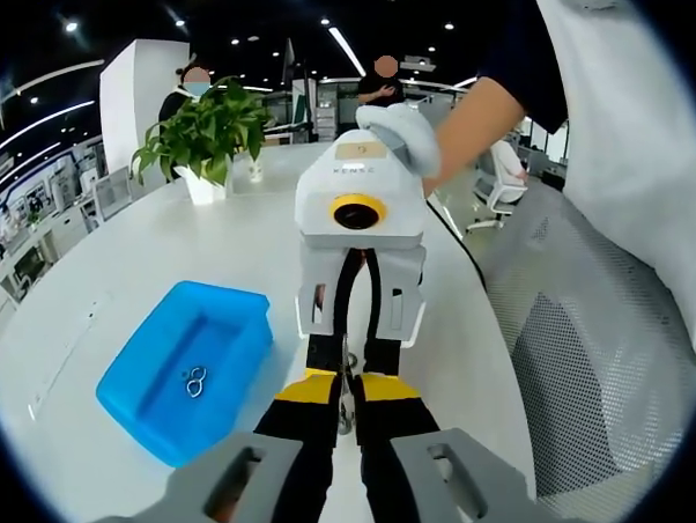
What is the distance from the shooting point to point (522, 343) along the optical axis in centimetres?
21.8

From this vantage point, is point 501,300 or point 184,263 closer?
point 501,300

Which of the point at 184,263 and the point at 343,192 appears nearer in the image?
the point at 343,192

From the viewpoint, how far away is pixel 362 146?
0.115 meters

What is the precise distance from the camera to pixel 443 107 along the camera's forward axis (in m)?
4.851

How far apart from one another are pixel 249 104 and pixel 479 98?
53.2 centimetres

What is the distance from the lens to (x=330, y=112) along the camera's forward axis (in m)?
5.069

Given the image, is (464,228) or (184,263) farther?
(464,228)

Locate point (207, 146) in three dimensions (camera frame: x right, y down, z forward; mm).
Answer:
(-329, -273, 459)

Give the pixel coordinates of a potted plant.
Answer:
[206, 132]

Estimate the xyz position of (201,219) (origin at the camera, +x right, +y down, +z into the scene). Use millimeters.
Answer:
(-350, -103, 505)

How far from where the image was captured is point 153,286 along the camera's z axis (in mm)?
297

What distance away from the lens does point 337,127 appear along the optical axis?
527.8 cm

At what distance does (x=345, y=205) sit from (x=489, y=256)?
0.298 m

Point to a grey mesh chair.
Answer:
[594,332]

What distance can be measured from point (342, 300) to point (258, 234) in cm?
32.0

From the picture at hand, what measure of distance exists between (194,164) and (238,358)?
1.612ft

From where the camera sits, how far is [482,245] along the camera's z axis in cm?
182.8

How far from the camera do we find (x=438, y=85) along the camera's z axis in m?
4.523

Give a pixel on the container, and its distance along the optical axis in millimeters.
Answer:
[160, 385], 166 millimeters
